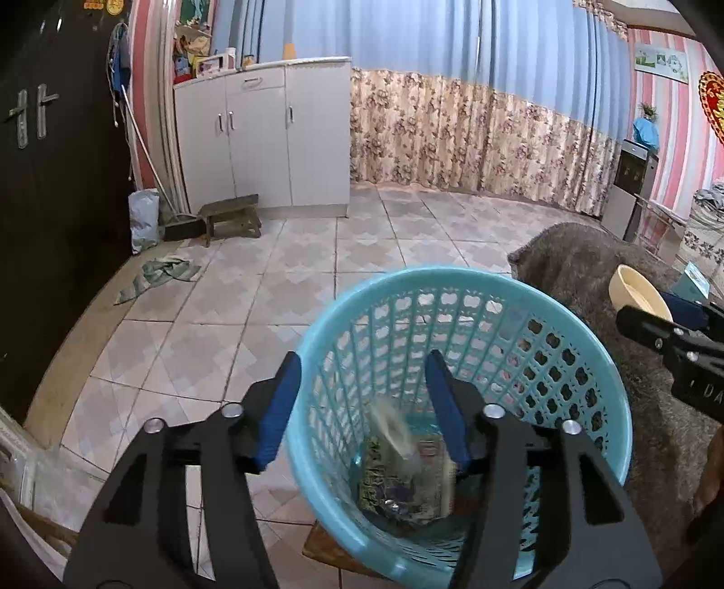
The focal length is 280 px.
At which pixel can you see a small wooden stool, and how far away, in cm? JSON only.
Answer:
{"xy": [231, 205], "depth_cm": 136.7}

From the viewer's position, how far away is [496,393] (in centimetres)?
27.8

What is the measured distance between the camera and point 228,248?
4.236 ft

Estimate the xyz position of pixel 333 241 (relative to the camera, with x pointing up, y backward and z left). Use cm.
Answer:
(23.5, -136.9, 13.8)

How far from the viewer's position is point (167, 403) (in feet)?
2.00

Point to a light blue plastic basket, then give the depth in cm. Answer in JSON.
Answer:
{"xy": [457, 280], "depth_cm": 25.1}

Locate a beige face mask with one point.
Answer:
(394, 433)

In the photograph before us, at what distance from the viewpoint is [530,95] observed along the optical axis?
62.65 inches

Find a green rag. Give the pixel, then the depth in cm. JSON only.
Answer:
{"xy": [158, 276], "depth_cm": 106.6}

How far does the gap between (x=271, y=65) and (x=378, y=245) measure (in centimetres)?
110.3

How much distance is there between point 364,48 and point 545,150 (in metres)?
1.75

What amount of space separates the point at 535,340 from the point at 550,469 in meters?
0.21

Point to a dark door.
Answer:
[45,181]

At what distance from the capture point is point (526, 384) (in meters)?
0.24

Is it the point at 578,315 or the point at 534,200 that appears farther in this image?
the point at 534,200

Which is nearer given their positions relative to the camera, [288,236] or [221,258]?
[221,258]

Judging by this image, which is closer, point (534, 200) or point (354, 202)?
point (354, 202)

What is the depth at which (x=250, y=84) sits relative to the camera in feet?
3.50

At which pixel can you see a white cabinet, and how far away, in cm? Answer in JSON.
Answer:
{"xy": [266, 136], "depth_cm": 126.4}

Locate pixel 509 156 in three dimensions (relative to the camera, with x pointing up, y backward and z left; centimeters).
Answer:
(112.8, -195.5, -126.6)

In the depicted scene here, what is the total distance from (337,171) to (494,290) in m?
1.39

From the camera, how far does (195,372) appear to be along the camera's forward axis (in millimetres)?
708

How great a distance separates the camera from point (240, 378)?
0.71 meters
